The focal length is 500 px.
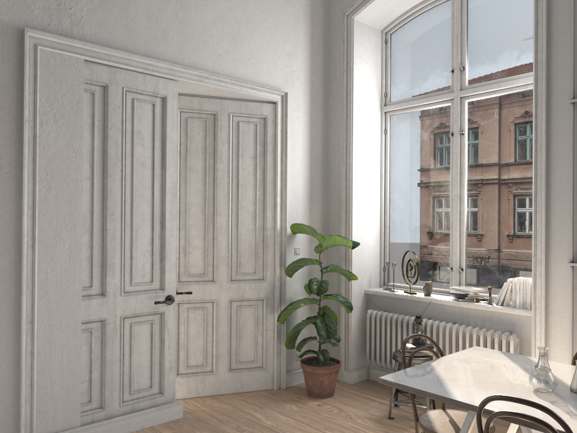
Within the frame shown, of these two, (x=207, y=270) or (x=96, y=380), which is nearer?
(x=96, y=380)

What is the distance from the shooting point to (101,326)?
378cm

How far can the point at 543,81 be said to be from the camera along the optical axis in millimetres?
3711

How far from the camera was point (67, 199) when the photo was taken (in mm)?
3580

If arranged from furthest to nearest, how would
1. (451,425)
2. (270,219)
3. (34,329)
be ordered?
(270,219), (34,329), (451,425)

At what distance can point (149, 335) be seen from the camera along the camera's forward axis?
13.3ft

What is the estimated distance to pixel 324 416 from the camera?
166 inches

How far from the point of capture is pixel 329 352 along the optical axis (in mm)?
5325

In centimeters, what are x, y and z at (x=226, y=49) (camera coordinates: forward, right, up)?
(450, -56, 154)

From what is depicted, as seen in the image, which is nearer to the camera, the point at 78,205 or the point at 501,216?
the point at 78,205

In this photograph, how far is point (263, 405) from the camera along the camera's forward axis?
14.6 ft

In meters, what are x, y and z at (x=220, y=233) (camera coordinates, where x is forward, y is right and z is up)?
(4.73, -0.64, -0.12)

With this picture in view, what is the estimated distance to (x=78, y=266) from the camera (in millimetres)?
3627

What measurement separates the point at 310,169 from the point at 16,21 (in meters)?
2.89

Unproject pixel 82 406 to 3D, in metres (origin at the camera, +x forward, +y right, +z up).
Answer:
(3.69, -1.52, -1.37)

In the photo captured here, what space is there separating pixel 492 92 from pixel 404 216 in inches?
57.7

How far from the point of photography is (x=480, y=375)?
9.24 ft

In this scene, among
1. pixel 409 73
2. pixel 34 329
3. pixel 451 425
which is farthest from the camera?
pixel 409 73

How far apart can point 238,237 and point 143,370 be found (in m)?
1.47

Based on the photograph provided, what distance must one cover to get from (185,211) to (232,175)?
0.57 m

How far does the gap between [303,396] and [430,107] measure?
3086 mm

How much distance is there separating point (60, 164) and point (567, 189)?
11.9 ft

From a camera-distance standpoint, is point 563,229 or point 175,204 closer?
point 563,229
